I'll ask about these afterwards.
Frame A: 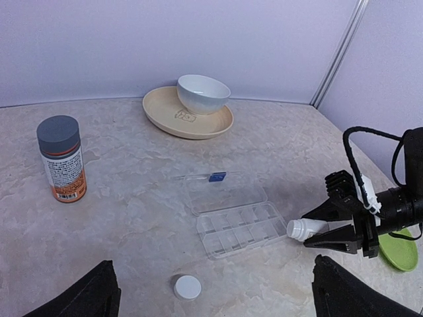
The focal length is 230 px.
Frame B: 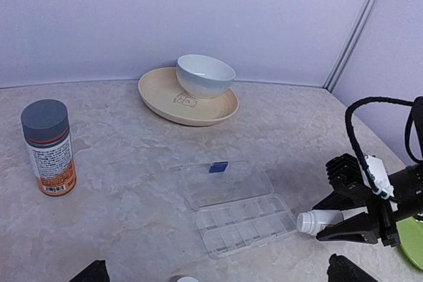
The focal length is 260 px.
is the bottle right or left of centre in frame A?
Left

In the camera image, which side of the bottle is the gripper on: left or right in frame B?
Right

